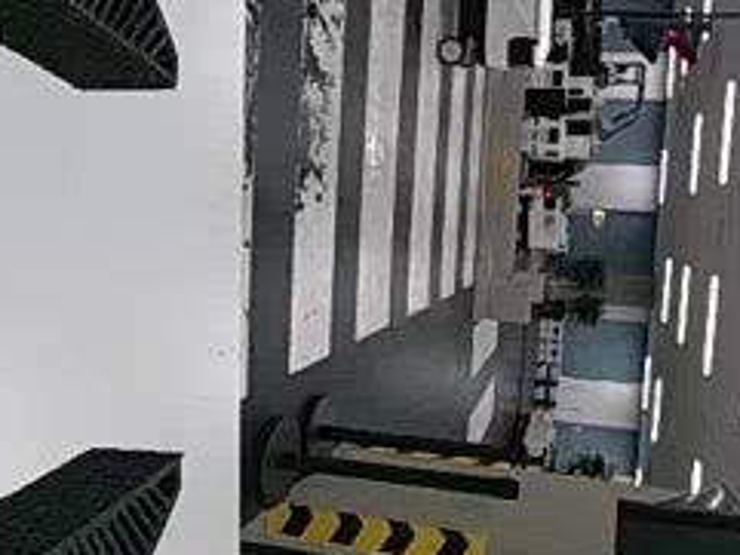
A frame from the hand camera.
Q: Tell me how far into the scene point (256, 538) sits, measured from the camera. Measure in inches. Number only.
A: 93.4
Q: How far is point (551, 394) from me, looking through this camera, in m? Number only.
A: 12.865
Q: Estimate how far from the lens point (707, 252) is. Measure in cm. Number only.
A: 826.9
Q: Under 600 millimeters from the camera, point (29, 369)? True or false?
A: True.
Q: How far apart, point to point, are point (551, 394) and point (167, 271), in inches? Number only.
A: 515.8
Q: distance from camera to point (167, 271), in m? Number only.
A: 0.516
